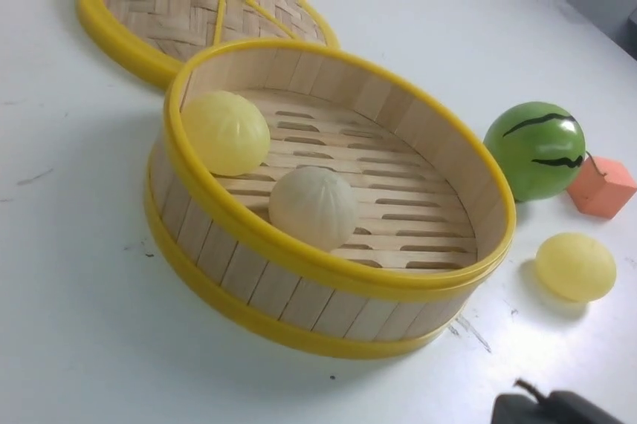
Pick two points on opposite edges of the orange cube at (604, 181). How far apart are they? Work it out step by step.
Real size ≈ 5.2 cm
Edge pixels: (580, 211), (620, 163)
Size in pixels = √((620 − 580)² + (211 − 163)²) = 62 px
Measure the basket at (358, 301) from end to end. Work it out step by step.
Real size ≈ 19.4 cm
Edge pixels: (163, 119), (478, 284)
Size in pixels = √((478 − 163)² + (284 − 119)²) = 356 px
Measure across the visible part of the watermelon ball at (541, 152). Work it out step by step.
Real size ≈ 7.6 cm
Edge pixels: (515, 105), (563, 190)
Size in pixels = √((563 − 515)² + (190 − 105)²) = 98 px
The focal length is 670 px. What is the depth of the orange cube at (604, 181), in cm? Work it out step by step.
Depth = focal length × real size ÷ size in pixels = 670 × 5.2 ÷ 62 = 56.2 cm
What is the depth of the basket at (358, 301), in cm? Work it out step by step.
Depth = focal length × real size ÷ size in pixels = 670 × 19.4 ÷ 356 = 36.5 cm
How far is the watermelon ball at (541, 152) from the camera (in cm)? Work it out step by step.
Depth = focal length × real size ÷ size in pixels = 670 × 7.6 ÷ 98 = 52.0 cm
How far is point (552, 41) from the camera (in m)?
0.881
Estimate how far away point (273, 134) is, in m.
0.452
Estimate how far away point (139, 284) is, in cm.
36.1
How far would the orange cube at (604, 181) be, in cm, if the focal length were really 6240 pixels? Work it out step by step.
Depth = focal length × real size ÷ size in pixels = 6240 × 5.2 ÷ 62 = 523.4 cm
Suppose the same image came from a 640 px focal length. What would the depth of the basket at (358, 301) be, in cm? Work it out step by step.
Depth = focal length × real size ÷ size in pixels = 640 × 19.4 ÷ 356 = 34.9 cm
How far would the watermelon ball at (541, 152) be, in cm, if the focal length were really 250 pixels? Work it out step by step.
Depth = focal length × real size ÷ size in pixels = 250 × 7.6 ÷ 98 = 19.4 cm
